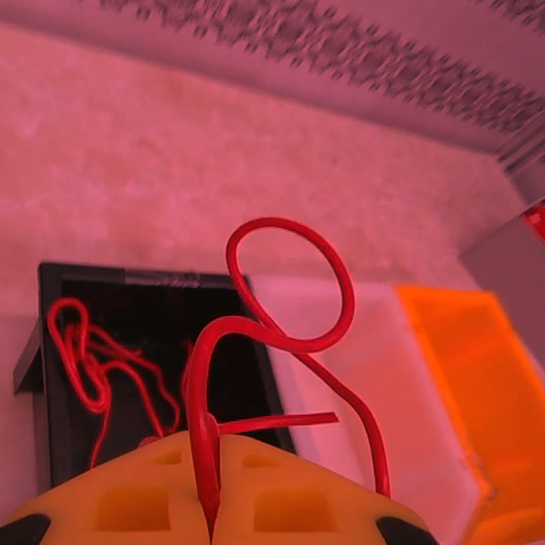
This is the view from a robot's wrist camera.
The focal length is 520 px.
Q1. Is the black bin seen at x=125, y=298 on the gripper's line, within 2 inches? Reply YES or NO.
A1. NO.

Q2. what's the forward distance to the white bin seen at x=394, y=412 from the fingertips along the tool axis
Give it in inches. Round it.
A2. 8 inches.

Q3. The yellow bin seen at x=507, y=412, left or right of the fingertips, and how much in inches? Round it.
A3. 9 inches right.

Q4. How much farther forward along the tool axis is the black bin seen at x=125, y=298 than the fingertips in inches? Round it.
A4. 7 inches.

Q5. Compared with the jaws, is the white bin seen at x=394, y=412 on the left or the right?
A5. Right.

